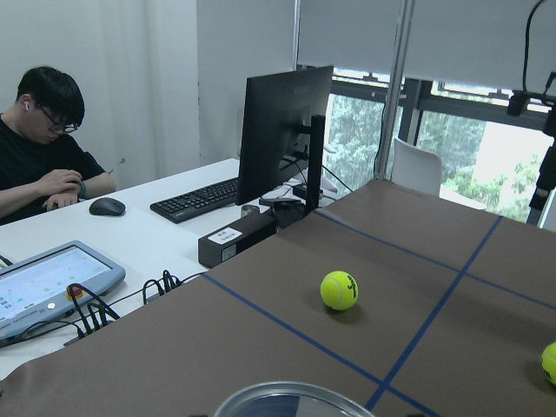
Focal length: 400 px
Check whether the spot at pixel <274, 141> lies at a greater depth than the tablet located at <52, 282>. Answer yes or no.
yes
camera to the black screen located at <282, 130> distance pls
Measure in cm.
109.3 cm
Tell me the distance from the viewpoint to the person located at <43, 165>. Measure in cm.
136.9 cm
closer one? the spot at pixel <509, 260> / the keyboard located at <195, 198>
the spot at pixel <509, 260>
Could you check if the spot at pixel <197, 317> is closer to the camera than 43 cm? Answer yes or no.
no
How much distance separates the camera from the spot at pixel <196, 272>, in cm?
93.1 cm
